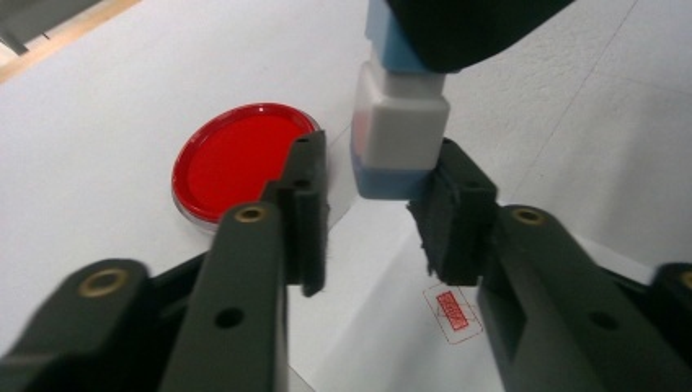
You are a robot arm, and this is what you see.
Can you tell how far point column 413, row 133 is from the camera? Give it in metres. Digits only. -> 0.086
From this vantage point, how far off is point column 526, row 301? Give it in metres. Digits only. -> 0.064
So how far away from us is point column 616, row 134 in this picture? Give it in metres. Digits only. -> 0.165
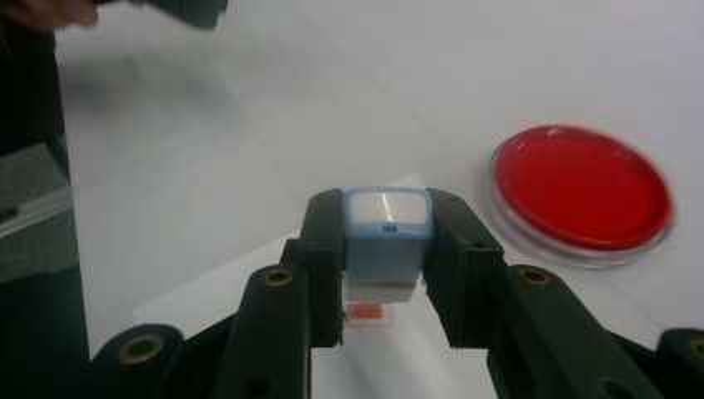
Can you tell how far point column 402, row 241 is from the camera? Give it in metres. Digits only. -> 0.088
From this vantage point, how far off is point column 123, row 170? Give it in metres. Digits only. -> 0.213
So how far away from us is point column 261, row 70 in this picture? Give it in metres. Digits only. -> 0.272
